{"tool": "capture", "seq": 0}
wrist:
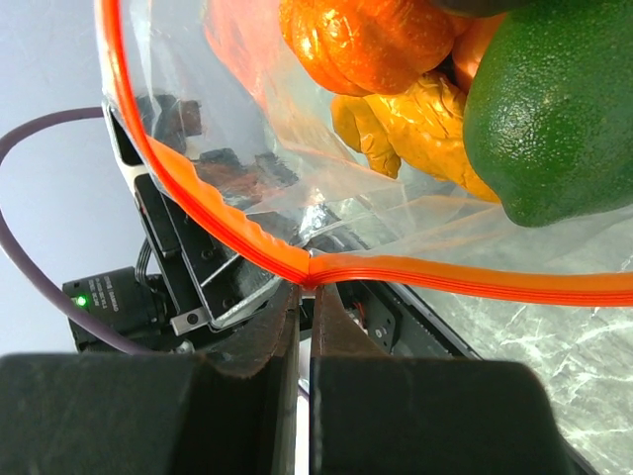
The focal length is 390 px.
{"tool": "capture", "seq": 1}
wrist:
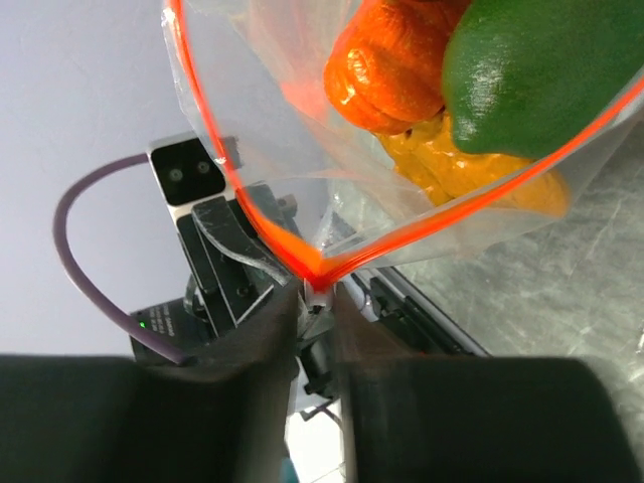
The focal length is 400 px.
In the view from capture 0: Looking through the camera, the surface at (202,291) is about 208 millimetres away.
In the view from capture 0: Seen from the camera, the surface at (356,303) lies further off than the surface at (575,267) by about 246 millimetres.
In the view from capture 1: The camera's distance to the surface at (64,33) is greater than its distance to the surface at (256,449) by 421 millimetres.
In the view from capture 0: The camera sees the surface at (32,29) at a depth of 436 millimetres.
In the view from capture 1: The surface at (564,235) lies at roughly 261 millimetres from the camera.
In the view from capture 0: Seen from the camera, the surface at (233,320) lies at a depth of 204 millimetres.
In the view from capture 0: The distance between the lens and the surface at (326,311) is 103 millimetres.
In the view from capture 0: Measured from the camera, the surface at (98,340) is 249 millimetres away.
